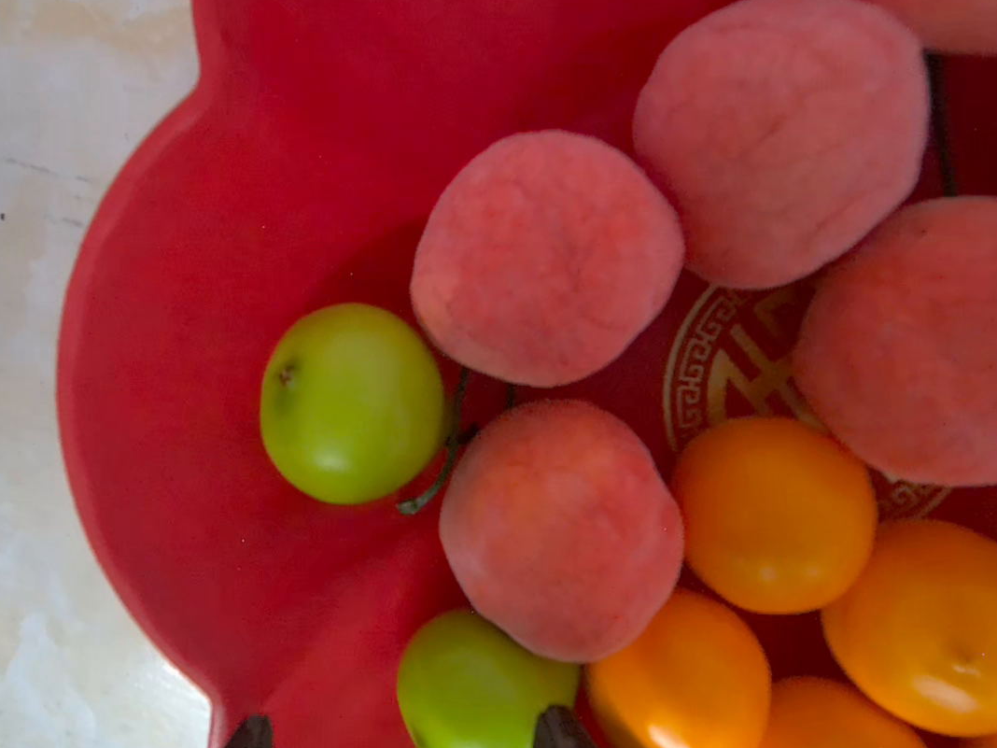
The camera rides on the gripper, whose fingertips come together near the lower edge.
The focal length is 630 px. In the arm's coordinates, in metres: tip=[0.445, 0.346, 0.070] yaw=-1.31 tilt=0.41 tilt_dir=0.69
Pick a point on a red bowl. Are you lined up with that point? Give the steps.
Red bowl: pixel (358, 48)
Going straight down, the gripper lands at: (418, 682)
Error right in the picture ≈ -0.010 m
Error up in the picture ≈ 0.100 m
Picture right, in the arm's axes = (cos(yaw), sin(yaw)) = (cos(-1.31), sin(-1.31)) = (0.258, -0.966)
Picture up, in the arm's axes = (-sin(yaw), cos(yaw)) = (0.966, 0.258)
Move = error right × picture right + error up × picture up = -0.010 × (0.258, -0.966) + 0.100 × (0.966, 0.258) = (0.094, 0.035) m
Goal = tip + move = (0.445, 0.346) + (0.094, 0.035) = (0.539, 0.381) m
Distance to move = √(0.094² + 0.035²) = 0.100 m
Lined up (within 0.02 m)? 0.100 ≥ 0.02, so no
